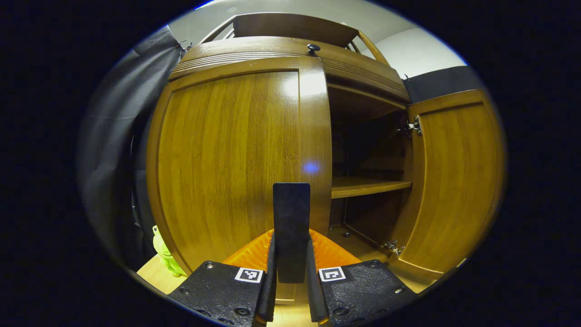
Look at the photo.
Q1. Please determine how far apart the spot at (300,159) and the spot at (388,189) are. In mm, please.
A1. Around 231 mm, point to point.

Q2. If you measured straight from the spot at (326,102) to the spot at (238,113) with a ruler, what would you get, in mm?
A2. Straight line: 105 mm.

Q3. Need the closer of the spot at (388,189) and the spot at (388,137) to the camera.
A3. The spot at (388,189) is closest.

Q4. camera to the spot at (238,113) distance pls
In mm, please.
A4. 158 mm from the camera.

